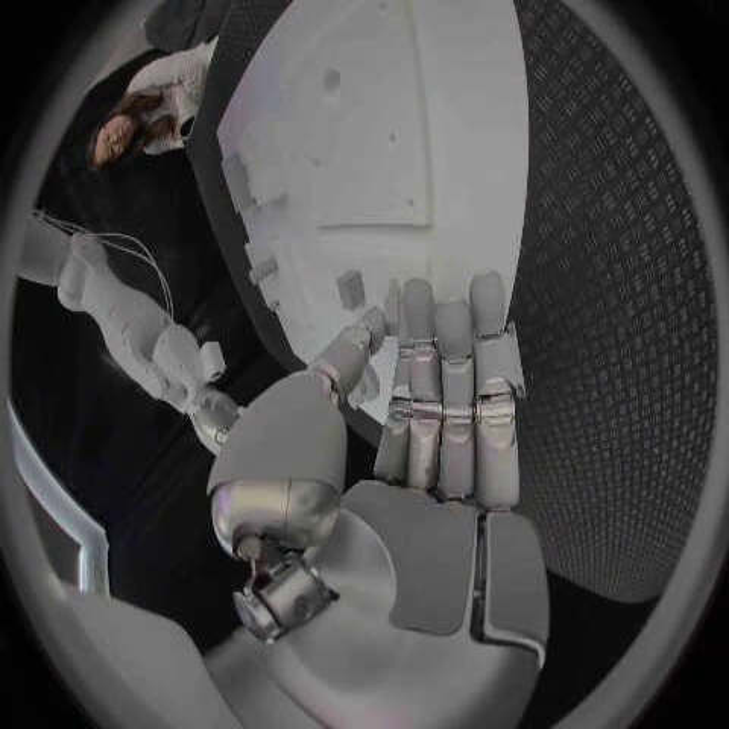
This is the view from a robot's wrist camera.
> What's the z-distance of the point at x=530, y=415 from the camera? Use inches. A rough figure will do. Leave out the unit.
5
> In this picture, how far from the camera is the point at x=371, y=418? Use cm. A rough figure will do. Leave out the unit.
34
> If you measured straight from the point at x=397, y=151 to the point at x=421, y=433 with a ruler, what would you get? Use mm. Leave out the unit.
117
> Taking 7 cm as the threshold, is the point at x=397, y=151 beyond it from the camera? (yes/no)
Yes
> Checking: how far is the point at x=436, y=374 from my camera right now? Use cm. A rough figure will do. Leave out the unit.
10
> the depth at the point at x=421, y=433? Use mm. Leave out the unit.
92
